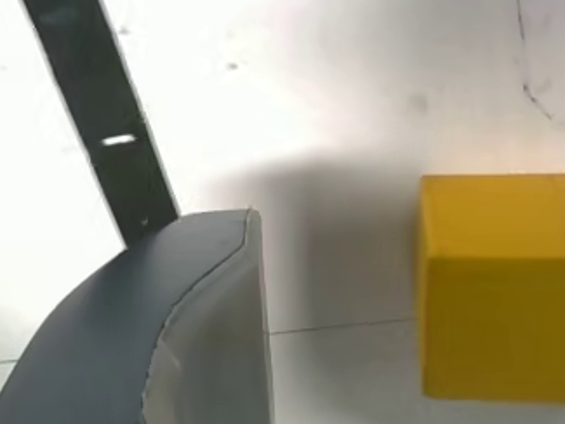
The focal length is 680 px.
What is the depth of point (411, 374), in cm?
20.8
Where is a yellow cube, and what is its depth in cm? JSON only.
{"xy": [518, 285], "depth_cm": 14.0}
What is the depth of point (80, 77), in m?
0.172
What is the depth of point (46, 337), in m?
0.090
